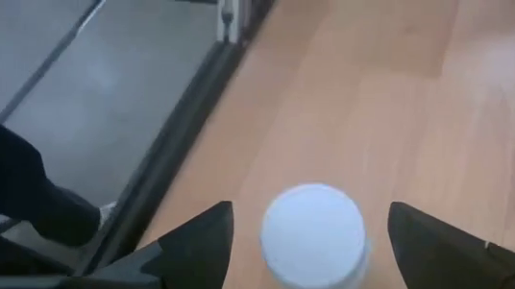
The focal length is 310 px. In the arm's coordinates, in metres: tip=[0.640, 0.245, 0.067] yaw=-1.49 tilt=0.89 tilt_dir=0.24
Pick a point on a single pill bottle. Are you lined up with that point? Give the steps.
Single pill bottle: at (313, 238)
Spot straight below the gripper: (311, 223)
Offset right in the picture ≈ 0.002 m
Offset up in the picture ≈ -0.011 m
Picture right, in the arm's axes = (cos(yaw), sin(yaw)) = (cos(-1.49), sin(-1.49)) = (0.081, -0.997)
Picture up, in the arm's axes = (-sin(yaw), cos(yaw)) = (0.997, 0.081)
Move = offset right × picture right + offset up × picture up = 0.002 × (0.081, -0.997) + (-0.011) × (0.997, 0.081) = (-0.011, -0.003) m
Target = tip + move = (0.640, 0.245) + (-0.011, -0.003) = (0.629, 0.242) m
Length of the move = √((-0.011)² + (-0.003)²) = 0.011 m
Lined up (within 0.02 m)? 0.011 < 0.02, so yes
